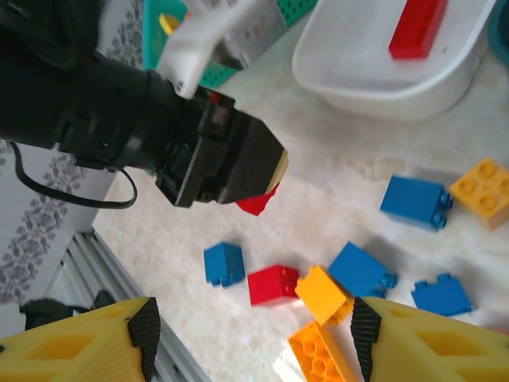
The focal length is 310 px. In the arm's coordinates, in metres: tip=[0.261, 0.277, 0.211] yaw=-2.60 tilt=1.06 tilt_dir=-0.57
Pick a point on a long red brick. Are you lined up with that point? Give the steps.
Long red brick: pixel (415, 28)
Going straight down, the gripper lands at: (420, 329)
Error right in the picture ≈ 0.060 m
Error up in the picture ≈ 0.257 m
Picture right, in the arm's axes = (cos(yaw), sin(yaw)) = (cos(-2.60), sin(-2.60)) = (-0.857, -0.516)
Picture up, in the arm's axes = (-sin(yaw), cos(yaw)) = (0.516, -0.857)
Move = error right · picture right + error up · picture up = 0.060 · (-0.857, -0.516) + 0.257 · (0.516, -0.857) = (0.081, -0.251) m
Target = tip + move = (0.261, 0.277) + (0.081, -0.251) = (0.342, 0.026) m
Distance to move = √(0.081² + (-0.251)²) = 0.264 m
Lined up (within 0.02 m)? 0.264 ≥ 0.02, so no
